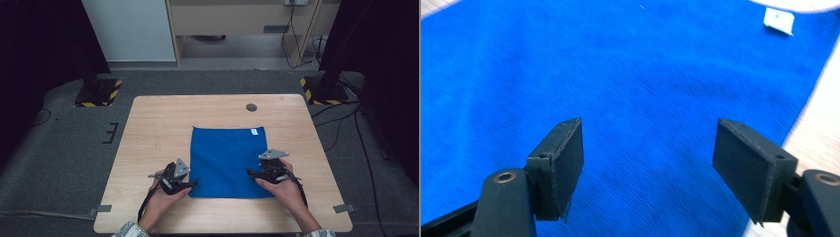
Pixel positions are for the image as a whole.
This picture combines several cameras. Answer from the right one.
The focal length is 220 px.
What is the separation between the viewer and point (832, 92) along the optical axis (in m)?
0.147

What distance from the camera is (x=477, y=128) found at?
137mm

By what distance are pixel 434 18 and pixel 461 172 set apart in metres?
0.162

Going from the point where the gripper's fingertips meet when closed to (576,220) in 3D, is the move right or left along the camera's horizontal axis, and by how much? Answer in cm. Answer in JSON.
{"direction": "left", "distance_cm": 3.7}

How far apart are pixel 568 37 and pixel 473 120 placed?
0.307 feet

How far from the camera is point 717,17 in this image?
186mm

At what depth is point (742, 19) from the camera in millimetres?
184

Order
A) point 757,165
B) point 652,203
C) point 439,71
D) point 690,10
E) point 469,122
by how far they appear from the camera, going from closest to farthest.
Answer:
1. point 757,165
2. point 652,203
3. point 469,122
4. point 439,71
5. point 690,10

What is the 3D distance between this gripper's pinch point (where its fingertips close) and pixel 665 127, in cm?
2.8

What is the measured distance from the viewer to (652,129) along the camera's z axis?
0.136 meters

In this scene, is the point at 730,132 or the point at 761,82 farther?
the point at 761,82

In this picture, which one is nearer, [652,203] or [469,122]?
[652,203]

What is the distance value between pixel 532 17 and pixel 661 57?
123 mm

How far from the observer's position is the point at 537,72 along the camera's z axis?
0.159 meters

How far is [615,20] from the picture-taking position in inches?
7.32

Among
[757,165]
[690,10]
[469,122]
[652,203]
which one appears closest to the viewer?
[757,165]

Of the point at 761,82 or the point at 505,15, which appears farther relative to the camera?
the point at 505,15

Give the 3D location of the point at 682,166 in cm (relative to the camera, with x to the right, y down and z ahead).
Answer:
(3.0, 2.8, 12.5)

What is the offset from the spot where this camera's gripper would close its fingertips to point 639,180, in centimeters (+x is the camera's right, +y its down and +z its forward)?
(-0.3, 2.9, 0.9)

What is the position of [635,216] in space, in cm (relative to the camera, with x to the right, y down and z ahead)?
(0.3, 5.2, 11.2)

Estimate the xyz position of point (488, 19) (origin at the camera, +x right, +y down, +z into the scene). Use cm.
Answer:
(-12.7, -8.9, 19.2)

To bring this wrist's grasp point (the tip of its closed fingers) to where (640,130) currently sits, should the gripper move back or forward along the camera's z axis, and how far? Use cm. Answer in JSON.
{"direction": "forward", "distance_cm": 2.3}

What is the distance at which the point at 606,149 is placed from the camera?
0.130 metres

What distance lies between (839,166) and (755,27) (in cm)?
11.9

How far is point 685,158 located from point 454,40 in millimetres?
207

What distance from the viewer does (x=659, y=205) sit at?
11.5 cm

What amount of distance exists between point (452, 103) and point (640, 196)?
0.143 m
